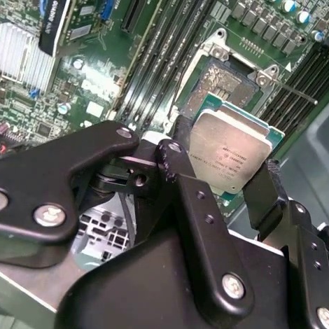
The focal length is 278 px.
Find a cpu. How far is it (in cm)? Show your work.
Position in the image: (230, 153)
Opposite edges: (191, 127), (260, 167)
Apparent size = √((260 - 191)² + (167 - 127)²) = 80 px
True size ≈ 4.3 cm
Depth = focal length × true size / apparent size = 278 × 4.3 / 80 = 14.9 cm
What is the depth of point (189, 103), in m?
0.255
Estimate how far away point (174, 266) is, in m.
0.068
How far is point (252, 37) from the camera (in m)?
0.229
